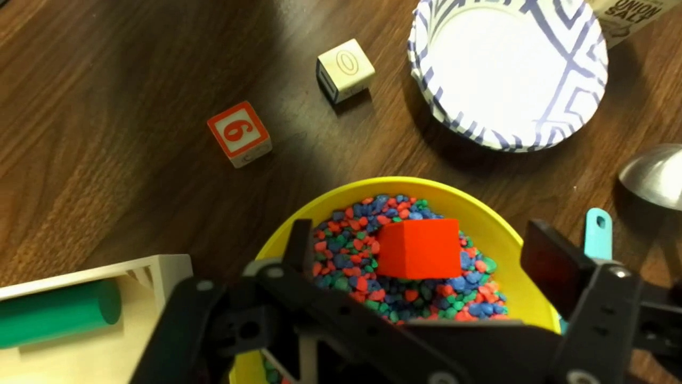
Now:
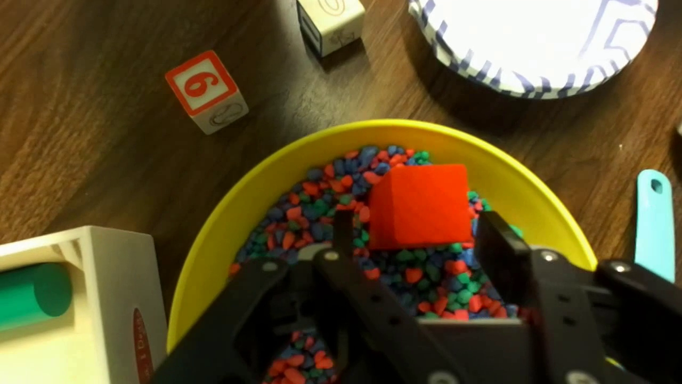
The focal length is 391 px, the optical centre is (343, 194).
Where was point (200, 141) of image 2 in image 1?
[229, 174]
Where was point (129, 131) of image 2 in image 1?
[168, 163]
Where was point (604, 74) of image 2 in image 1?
[563, 136]
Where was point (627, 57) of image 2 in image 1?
[582, 122]
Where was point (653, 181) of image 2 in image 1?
[598, 217]
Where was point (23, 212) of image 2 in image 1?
[75, 232]
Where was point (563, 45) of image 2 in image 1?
[533, 103]
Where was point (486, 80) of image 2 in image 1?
[472, 137]
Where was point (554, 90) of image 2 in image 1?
[524, 147]
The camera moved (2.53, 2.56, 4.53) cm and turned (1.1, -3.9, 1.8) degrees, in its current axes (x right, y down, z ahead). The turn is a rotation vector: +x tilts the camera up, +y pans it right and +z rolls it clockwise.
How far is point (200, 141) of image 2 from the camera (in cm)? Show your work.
Match in image 1: (229, 174)
Lens distortion: small
Without the rotation = (229, 174) rotated by (-1.1, 3.9, -1.8) degrees = (257, 185)
Shift in x = 257 - 200 = 57 px
Pixels from centre = 257 - 343 = -86 px
Depth = (focal length * move right - pixels from centre * move ahead) / shift = (391 * 2.53 - (-86) * 4.53) / 57 = (989.23 - (-389.58)) / 57 = 1378.81 / 57 = 24.2 cm
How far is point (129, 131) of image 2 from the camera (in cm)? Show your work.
Match in image 1: (168, 163)
Lens distortion: small
Without the rotation = (168, 163) rotated by (-1.1, 3.9, -1.8) degrees = (198, 176)
Shift in x = 198 - 129 = 69 px
Pixels from centre = 198 - 343 = -145 px
Depth = (focal length * move right - pixels from centre * move ahead) / shift = (391 * 2.53 - (-145) * 4.53) / 69 = (989.23 - (-656.85)) / 69 = 1646.08 / 69 = 23.9 cm
